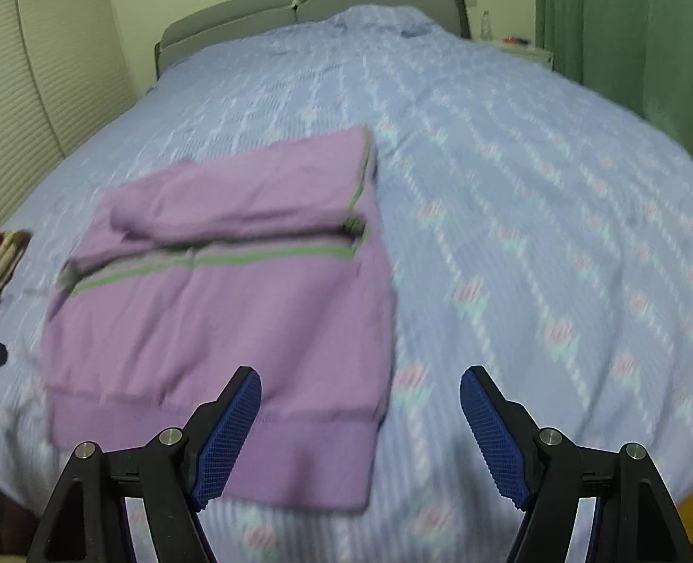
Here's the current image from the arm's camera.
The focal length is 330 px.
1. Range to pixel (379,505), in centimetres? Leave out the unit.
14.6
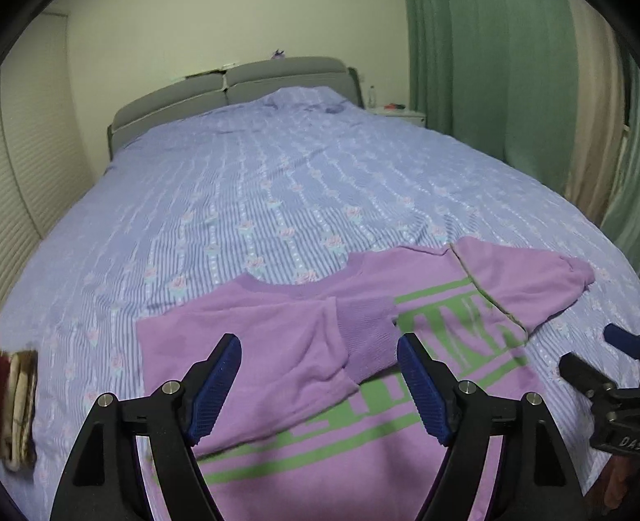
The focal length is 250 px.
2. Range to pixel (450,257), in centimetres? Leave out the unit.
29.3
